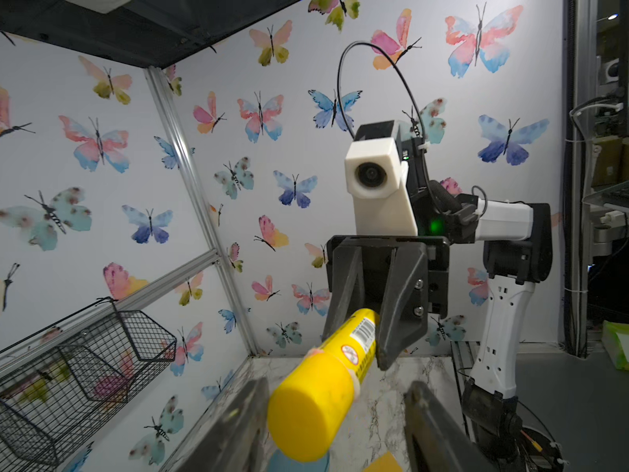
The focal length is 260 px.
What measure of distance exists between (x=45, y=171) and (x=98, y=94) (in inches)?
9.08

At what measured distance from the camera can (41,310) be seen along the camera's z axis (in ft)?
1.809

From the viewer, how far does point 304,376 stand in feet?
0.301

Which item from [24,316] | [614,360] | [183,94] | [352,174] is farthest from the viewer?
[183,94]

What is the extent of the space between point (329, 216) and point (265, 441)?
572mm

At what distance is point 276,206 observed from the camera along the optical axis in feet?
2.768

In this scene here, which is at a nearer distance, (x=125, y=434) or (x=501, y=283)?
(x=501, y=283)

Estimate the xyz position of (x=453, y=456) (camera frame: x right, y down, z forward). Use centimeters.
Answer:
(3.2, 4.8, 5.8)

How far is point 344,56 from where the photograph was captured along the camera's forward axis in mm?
651

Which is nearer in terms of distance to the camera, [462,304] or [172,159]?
[462,304]

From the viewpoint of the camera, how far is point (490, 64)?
1.848ft

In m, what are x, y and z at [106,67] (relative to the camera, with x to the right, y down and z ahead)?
(-0.529, -0.405, 0.725)

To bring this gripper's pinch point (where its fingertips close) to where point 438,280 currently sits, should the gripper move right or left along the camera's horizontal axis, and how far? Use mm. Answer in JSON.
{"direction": "right", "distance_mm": 86}

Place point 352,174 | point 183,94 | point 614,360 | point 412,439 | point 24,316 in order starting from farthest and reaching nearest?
point 183,94, point 614,360, point 24,316, point 352,174, point 412,439

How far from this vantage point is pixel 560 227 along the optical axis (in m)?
0.608

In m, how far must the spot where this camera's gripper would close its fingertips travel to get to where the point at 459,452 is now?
0.045

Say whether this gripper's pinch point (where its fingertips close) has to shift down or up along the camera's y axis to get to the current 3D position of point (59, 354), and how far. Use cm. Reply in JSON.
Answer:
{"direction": "down", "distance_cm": 16.7}

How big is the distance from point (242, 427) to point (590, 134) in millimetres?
780

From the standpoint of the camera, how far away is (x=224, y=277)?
3.199ft

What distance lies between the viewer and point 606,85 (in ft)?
1.600

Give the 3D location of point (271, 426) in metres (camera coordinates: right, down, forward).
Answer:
(-0.014, 0.059, 0.088)

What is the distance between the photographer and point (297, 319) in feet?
3.133

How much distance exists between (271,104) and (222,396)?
2.762 ft

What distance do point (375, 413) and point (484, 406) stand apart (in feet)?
0.957

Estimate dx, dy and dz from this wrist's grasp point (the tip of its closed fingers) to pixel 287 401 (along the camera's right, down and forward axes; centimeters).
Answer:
(-1.6, -0.1, -0.8)

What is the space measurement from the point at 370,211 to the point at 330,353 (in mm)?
109
